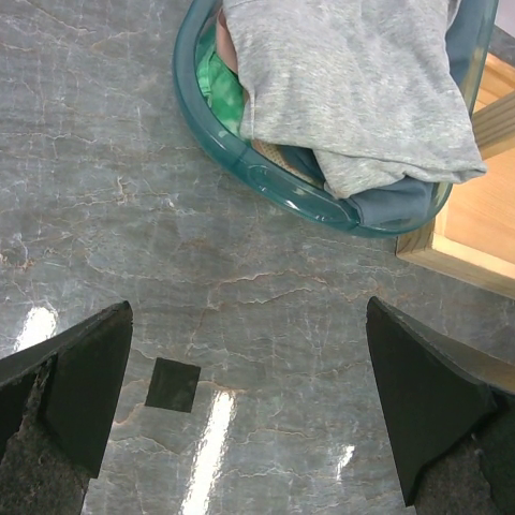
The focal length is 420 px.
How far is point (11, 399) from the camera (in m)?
0.077
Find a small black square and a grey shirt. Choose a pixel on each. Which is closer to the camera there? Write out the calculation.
Small black square: pixel (172, 384), depth ≈ 33.2 cm
Grey shirt: pixel (332, 98), depth ≈ 29.7 cm
Compare the depths: 29.7 < 33.2
Closer to the camera: grey shirt
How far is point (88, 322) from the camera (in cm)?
12.3
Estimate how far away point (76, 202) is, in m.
0.329
